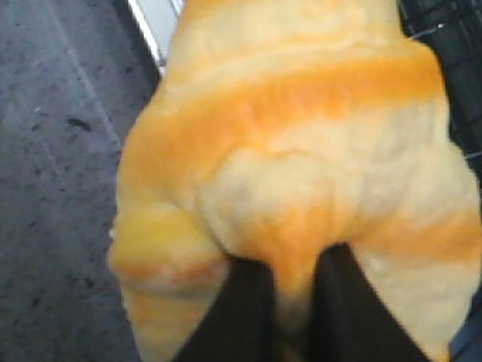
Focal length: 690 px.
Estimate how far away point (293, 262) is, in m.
0.105
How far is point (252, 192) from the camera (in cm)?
10.8
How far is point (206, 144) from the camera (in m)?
0.117
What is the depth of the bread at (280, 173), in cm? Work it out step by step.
True span ≈ 6.3 cm
Edges: (115, 229), (447, 117)
Span in the image = sqrt((447 - 115)^2 + (229 - 117)^2) = 350 px
Distance from the camera = focal length * true span / span in the image = 690 * 6.3 / 350 = 12.4 cm
